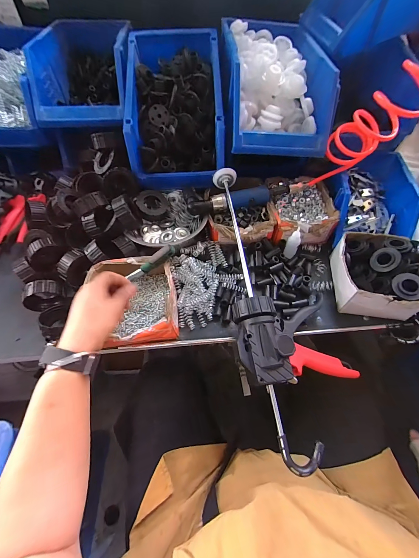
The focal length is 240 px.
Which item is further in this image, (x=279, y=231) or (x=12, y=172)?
(x=12, y=172)

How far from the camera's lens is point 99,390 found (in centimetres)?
81.7

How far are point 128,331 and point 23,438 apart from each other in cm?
17.7

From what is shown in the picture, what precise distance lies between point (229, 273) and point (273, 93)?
1.380 ft

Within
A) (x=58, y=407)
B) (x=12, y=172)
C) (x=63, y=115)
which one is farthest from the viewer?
(x=12, y=172)

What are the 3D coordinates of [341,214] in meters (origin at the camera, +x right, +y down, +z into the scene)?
(0.270, -0.132, 0.482)

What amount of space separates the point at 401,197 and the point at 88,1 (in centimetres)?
97.2

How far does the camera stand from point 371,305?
402 mm

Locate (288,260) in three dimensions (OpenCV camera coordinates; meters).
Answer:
(0.172, -0.040, 0.513)

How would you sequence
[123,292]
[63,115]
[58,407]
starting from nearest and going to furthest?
[58,407], [123,292], [63,115]

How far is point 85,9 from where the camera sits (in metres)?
0.669

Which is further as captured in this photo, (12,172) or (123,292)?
(12,172)

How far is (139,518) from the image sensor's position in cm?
37.4

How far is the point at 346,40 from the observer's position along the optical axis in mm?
479

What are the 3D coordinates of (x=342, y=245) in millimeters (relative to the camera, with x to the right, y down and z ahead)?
(252, -64, 446)

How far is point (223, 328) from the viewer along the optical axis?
1.435ft

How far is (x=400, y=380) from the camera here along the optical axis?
2.226 feet

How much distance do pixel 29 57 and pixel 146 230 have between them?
0.431 m

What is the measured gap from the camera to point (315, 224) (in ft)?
1.581

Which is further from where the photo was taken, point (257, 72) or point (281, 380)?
point (257, 72)

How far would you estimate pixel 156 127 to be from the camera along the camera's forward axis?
0.499m

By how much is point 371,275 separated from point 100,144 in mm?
585

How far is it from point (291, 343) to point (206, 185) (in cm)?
38.1
